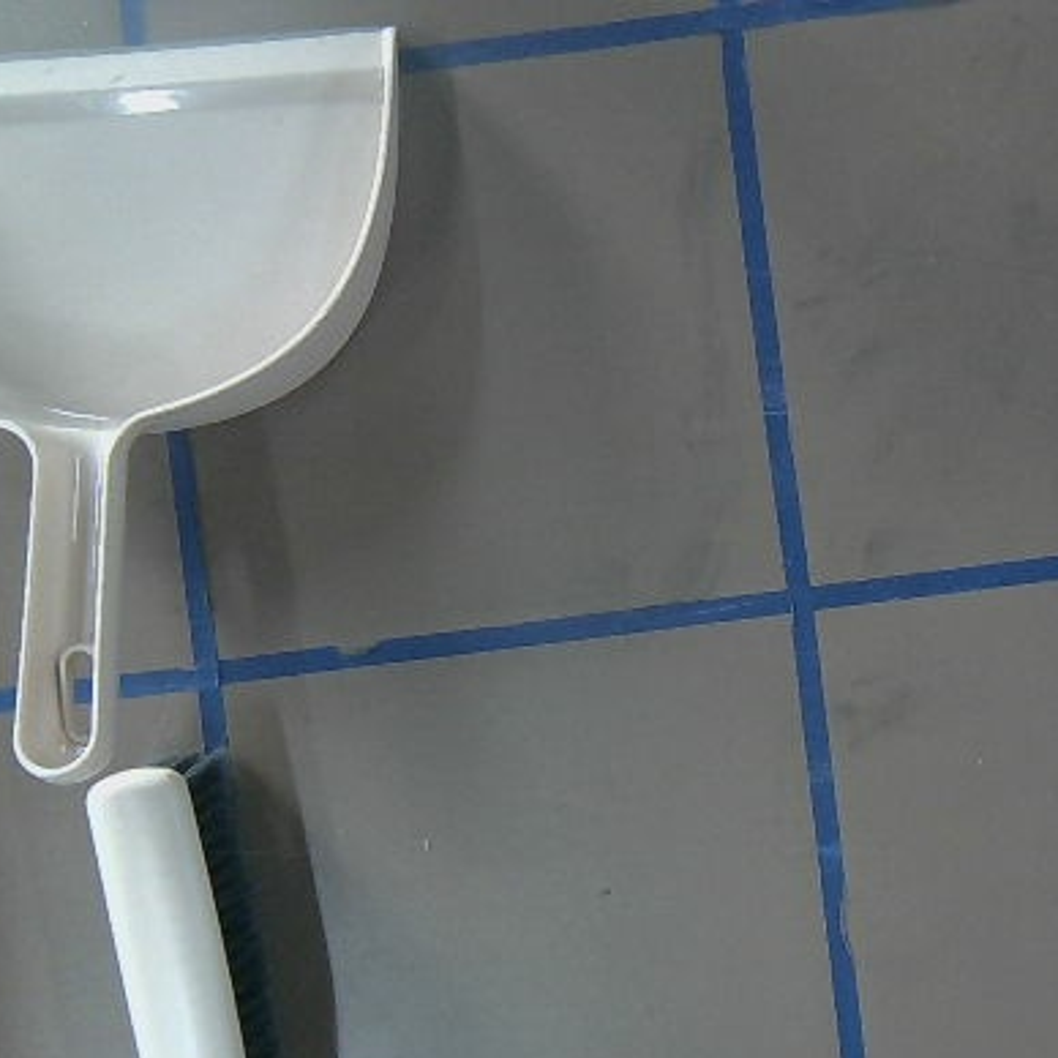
Calling sorted(objects, key=lambda o: o.y) on pixel coordinates with y pointing down, which is first, the dustpan or the handle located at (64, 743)?
=> The dustpan.
A curtain is raised over the photo from its bottom edge. Which of the handle or the dustpan gets covered first?
=> The handle.
